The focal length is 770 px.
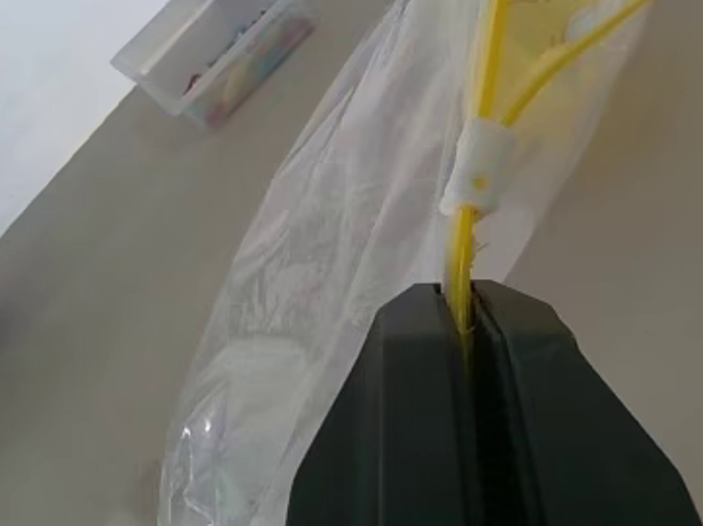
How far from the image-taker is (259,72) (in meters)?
0.455

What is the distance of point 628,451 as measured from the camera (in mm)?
66

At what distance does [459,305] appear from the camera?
0.090 m

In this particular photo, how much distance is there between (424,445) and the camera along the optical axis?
0.065 m

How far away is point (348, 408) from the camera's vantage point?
73 millimetres

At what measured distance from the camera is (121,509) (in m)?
0.287

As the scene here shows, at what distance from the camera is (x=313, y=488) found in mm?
67

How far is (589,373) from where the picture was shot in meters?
0.073

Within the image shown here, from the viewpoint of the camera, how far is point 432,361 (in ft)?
0.243
